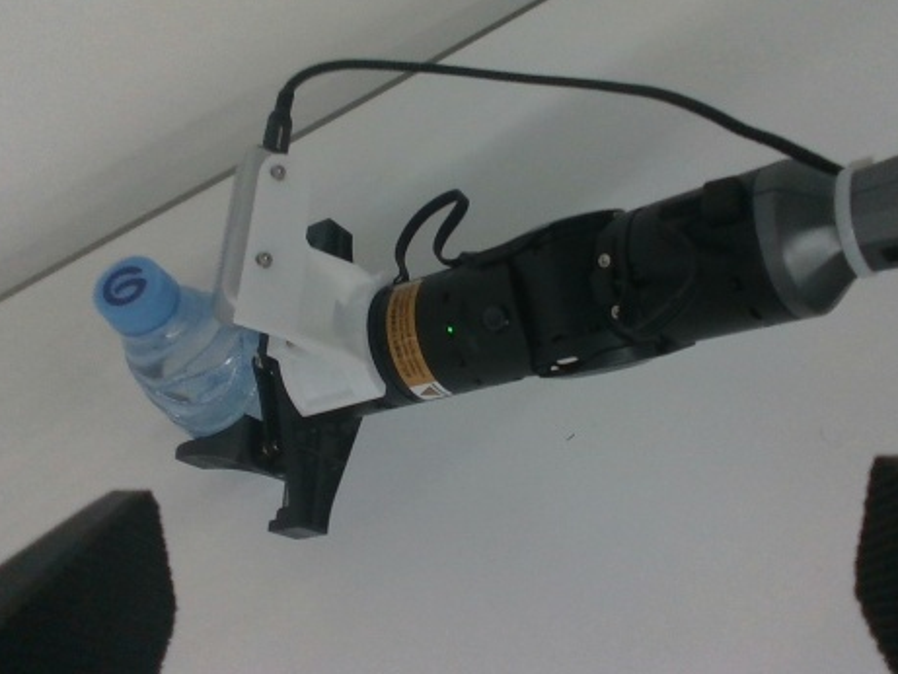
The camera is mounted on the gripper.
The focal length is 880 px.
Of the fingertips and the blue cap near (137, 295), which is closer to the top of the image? the blue cap near (137, 295)
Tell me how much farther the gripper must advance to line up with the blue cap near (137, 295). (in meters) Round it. 0.26 m
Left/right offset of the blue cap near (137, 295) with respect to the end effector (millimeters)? left 148 mm
